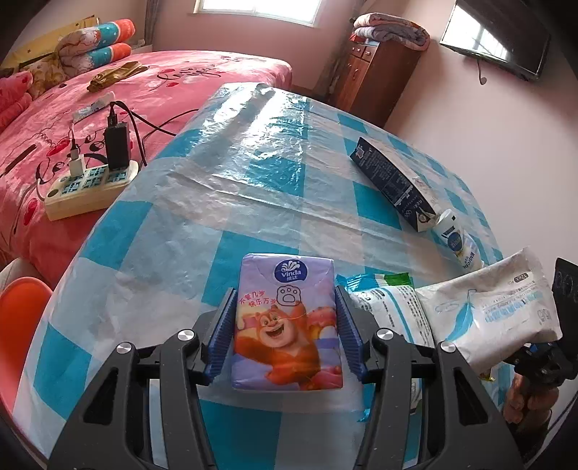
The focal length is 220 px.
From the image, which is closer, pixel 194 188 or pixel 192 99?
pixel 194 188

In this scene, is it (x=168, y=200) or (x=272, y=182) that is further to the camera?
(x=272, y=182)

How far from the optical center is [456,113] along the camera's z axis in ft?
2.272

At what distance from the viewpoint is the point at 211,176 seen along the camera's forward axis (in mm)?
178

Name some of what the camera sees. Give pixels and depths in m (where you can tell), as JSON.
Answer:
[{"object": "small white bottle", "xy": [457, 242], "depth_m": 0.202}, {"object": "power strip", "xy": [90, 184]}, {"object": "green-and-white packet", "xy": [390, 304], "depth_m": 0.125}, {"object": "blue-checked table", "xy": [253, 170], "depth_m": 0.200}, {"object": "white wipes pack", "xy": [495, 307]}, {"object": "dark blue carton", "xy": [394, 184], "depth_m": 0.227}]

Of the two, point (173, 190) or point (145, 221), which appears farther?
point (173, 190)

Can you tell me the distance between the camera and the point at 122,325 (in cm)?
9.3

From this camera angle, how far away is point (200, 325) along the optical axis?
0.083 metres

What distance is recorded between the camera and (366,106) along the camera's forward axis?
133.9 cm

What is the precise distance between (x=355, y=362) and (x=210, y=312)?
0.218ft

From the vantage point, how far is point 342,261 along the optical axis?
6.57 inches

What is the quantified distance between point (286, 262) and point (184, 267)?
0.065m

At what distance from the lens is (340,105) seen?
5.313 ft

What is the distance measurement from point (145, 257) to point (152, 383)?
7.8 cm

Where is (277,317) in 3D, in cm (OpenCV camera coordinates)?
(-0.4, 3.9, 10.0)

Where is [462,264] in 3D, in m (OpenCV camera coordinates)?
(0.214, 0.034, 0.202)

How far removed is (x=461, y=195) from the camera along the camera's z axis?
36.4 centimetres

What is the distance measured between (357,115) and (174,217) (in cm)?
166.0
